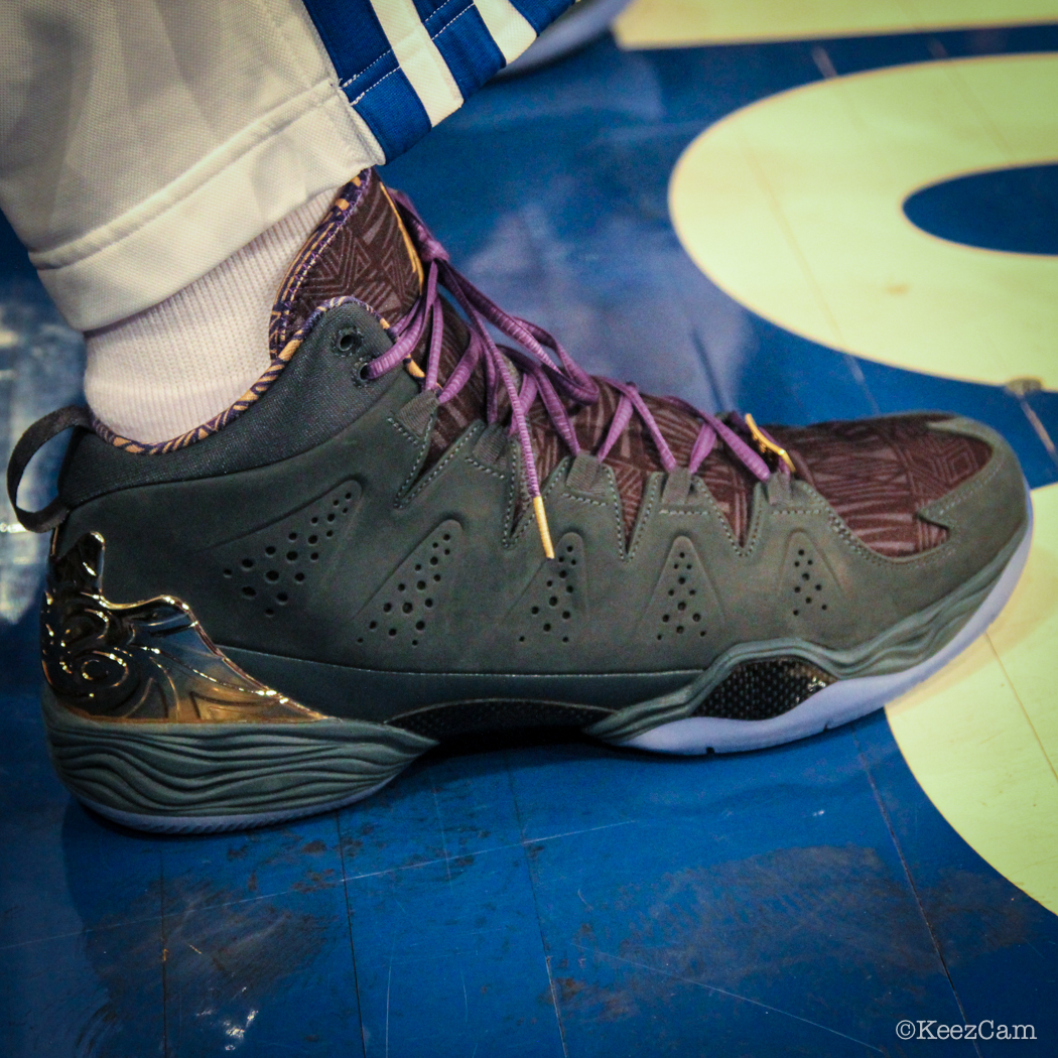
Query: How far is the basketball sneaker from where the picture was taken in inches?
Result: 24.3 inches or so.
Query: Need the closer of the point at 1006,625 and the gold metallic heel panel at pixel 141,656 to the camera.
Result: Closer: the gold metallic heel panel at pixel 141,656
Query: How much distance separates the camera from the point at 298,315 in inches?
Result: 22.3 inches from the camera.
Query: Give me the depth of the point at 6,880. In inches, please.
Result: 25.0 inches from the camera.
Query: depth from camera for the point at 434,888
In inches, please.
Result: I'd say 24.9 inches.
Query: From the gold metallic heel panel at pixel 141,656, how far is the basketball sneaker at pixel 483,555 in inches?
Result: roughly 4.6 inches
